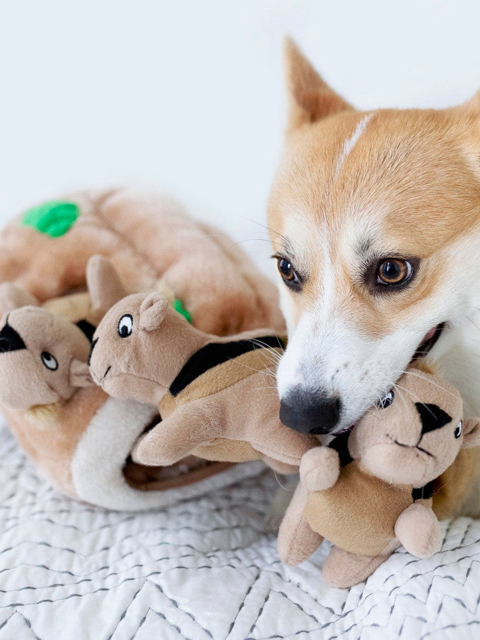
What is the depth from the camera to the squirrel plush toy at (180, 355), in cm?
56.9
